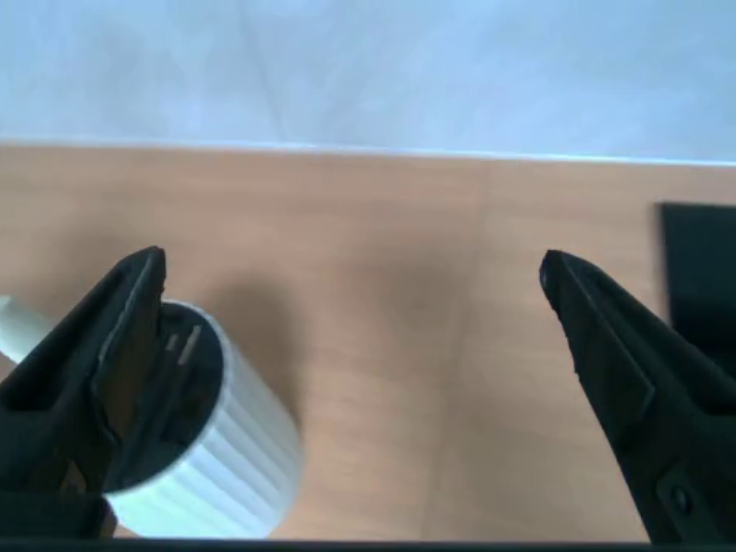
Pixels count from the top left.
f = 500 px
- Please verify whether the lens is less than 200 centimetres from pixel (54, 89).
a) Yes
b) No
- a) Yes
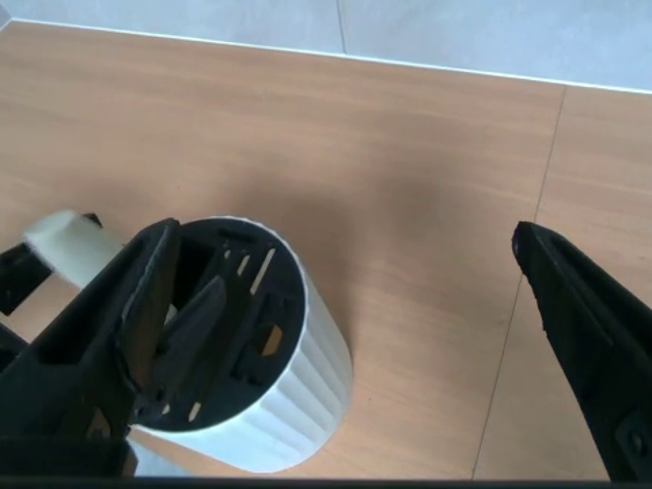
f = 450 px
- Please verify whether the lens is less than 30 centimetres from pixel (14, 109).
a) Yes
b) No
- b) No
